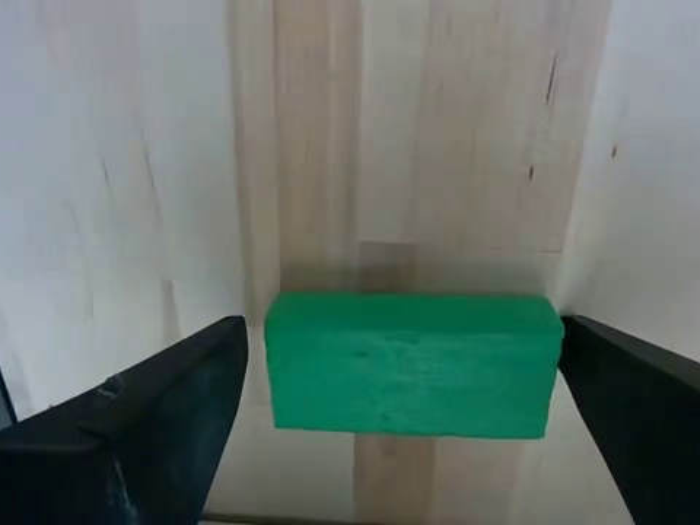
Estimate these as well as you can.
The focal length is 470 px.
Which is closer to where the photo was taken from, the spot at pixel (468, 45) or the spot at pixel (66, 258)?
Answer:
The spot at pixel (468, 45).
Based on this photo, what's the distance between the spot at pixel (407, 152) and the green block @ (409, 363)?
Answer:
Around 4.1 centimetres.
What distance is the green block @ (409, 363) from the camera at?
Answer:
Around 9.2 centimetres.
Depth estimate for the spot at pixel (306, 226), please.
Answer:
Around 10.0 centimetres.
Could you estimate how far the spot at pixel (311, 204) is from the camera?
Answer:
Around 9.8 centimetres.
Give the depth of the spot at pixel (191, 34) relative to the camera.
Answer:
Around 8.7 centimetres.
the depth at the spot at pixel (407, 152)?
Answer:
Around 9.1 centimetres.
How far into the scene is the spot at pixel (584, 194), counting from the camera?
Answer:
Around 9.0 centimetres.
